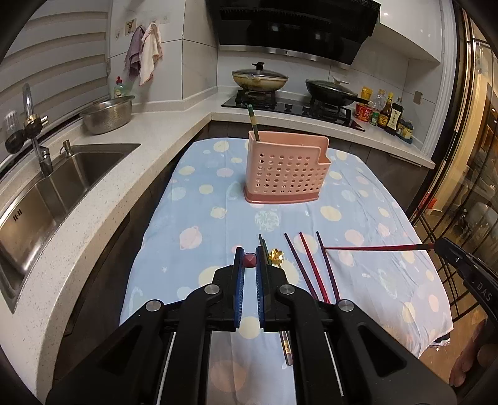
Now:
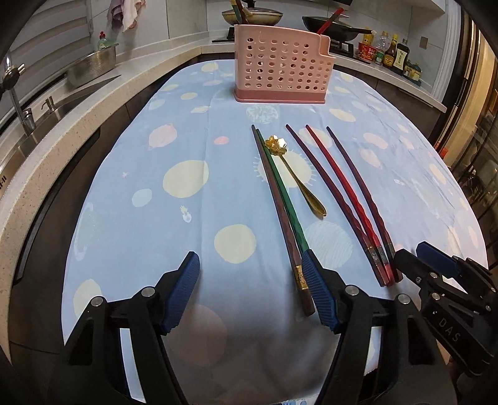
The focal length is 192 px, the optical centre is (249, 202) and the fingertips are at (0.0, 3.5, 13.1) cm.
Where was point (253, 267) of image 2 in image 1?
[259, 341]
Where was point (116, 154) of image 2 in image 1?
[154, 247]
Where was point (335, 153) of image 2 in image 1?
[319, 258]
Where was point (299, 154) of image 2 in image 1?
[292, 263]
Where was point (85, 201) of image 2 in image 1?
[129, 283]
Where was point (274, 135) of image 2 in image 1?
[275, 248]
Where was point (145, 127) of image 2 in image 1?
[173, 222]
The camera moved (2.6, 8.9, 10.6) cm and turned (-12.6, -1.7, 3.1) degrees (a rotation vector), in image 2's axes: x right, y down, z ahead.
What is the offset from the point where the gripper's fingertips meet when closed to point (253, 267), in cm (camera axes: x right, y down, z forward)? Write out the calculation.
Match in image 1: (259, 341)
Lens distortion: too large to triangulate
Depth ~ 14.2 cm
Right of the camera ~ 0.3 cm
Down from the camera ~ 5.0 cm
Offset = (right, down, depth) - fingertips = (0.3, 5.0, 14.2) - (0.0, 3.5, 13.1) = (0.3, 1.5, 1.1) cm
If I closed now, would that point be between the fingertips? no
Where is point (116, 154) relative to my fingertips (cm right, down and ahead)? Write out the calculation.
Match in image 1: (154, 247)
Lens distortion: too large to triangulate
Depth ~ 22.3 cm
Right of the camera ~ -19.2 cm
Down from the camera ~ -6.9 cm
Offset = (right, down, depth) - fingertips = (-19.2, -6.9, 22.3) - (0.0, 3.5, 13.1) = (-19.2, -10.4, 9.2) cm
If I closed now, would that point be between the fingertips? no
